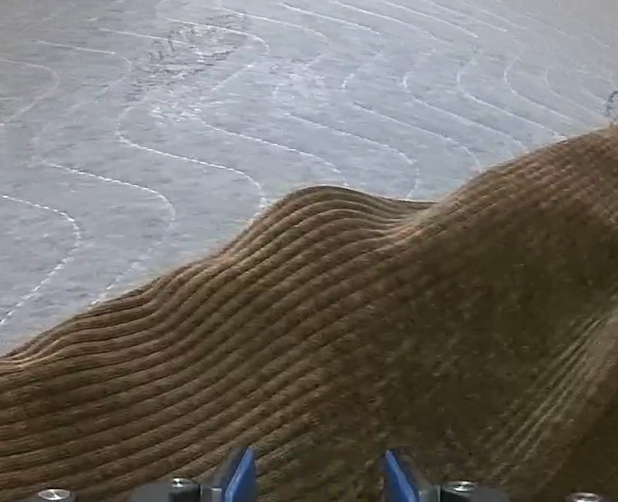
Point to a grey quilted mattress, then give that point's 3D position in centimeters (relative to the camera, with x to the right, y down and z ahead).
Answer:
[110, 42], at (-15.4, -16.8, 41.7)

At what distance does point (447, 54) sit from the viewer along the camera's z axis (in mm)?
486

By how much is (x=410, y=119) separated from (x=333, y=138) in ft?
0.219

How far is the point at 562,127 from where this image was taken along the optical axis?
451 mm

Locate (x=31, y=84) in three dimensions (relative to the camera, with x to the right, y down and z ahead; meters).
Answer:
(-0.200, -0.128, 0.376)

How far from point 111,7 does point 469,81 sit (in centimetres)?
31.2

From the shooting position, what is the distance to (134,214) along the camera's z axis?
0.314 m

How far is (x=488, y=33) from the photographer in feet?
1.757

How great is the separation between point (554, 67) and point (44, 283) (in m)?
0.496

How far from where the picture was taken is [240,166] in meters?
0.350

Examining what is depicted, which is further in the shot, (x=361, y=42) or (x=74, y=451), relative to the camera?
(x=361, y=42)

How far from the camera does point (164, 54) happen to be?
0.414 m

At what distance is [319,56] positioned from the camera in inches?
17.42

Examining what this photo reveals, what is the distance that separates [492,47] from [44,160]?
0.409 metres

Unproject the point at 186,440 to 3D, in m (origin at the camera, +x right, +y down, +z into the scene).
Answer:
(-0.039, 0.059, 0.173)

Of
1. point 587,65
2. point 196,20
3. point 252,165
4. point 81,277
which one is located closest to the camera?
point 81,277

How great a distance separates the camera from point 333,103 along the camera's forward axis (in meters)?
0.405
